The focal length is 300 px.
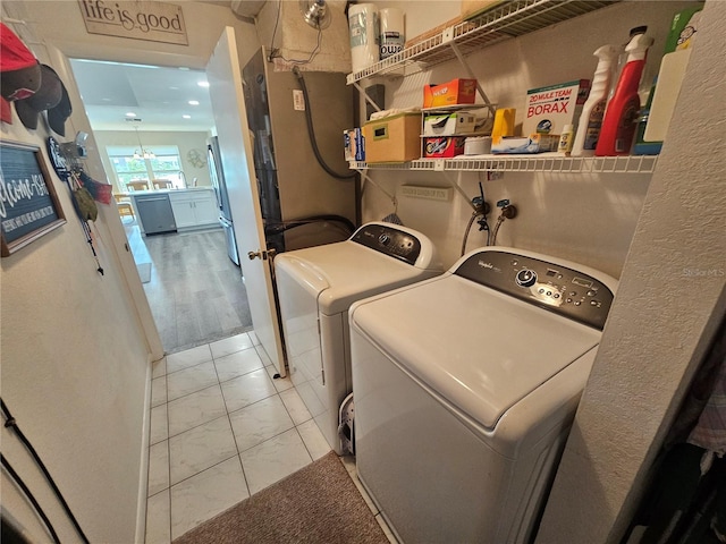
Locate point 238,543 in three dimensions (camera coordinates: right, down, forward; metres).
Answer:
(-0.51, 1.12, 1.24)

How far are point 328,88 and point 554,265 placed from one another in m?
1.58

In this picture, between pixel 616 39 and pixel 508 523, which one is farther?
pixel 616 39

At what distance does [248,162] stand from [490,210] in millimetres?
1209

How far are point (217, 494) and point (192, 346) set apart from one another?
1.42 metres

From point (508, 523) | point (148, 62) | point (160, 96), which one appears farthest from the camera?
point (160, 96)

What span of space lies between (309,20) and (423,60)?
80cm

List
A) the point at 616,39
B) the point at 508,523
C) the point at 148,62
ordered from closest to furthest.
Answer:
the point at 508,523, the point at 616,39, the point at 148,62

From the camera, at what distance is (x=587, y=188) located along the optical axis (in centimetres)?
103

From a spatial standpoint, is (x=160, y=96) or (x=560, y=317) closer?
(x=560, y=317)

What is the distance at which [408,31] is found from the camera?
147 centimetres

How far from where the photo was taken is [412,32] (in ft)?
4.79

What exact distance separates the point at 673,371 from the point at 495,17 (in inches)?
40.1

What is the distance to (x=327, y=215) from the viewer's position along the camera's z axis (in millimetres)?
2008

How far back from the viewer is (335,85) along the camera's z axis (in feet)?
5.96

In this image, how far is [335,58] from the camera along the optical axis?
178 centimetres

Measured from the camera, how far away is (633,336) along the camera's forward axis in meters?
0.55

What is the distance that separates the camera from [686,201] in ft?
1.46

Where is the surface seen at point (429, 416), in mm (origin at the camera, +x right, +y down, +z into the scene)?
(169, 368, 764)

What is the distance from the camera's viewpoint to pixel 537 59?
1.07m

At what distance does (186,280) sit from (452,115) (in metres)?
3.94

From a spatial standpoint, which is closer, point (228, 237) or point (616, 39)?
point (616, 39)

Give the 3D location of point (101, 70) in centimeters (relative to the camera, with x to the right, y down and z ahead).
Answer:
(-267, -205, 306)
